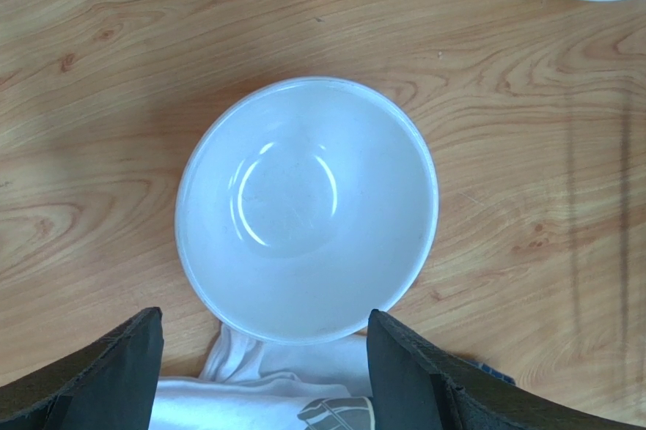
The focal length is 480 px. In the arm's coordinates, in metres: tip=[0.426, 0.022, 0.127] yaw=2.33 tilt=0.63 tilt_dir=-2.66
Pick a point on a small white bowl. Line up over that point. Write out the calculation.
Small white bowl: at (307, 204)
Where the gripper would land: (232, 260)
Gap right in the image: about 0.041 m
Gap up in the image: about 0.023 m
Image right, in the arm's axes = (cos(yaw), sin(yaw)) = (cos(2.33), sin(2.33)) = (-0.688, 0.725)
Image up, in the arm's axes = (-sin(yaw), cos(yaw)) = (-0.725, -0.688)
Move = gap right * image right + gap up * image up = 0.041 * (-0.688, 0.725) + 0.023 * (-0.725, -0.688) = (-0.045, 0.014) m
Goal = tip + move = (0.426, 0.022) + (-0.045, 0.014) = (0.381, 0.036) m
Length of the move = sqrt((-0.045)^2 + 0.014^2) = 0.047 m
Lined up to begin with (within 0.02 m)? 0.047 >= 0.02, so no
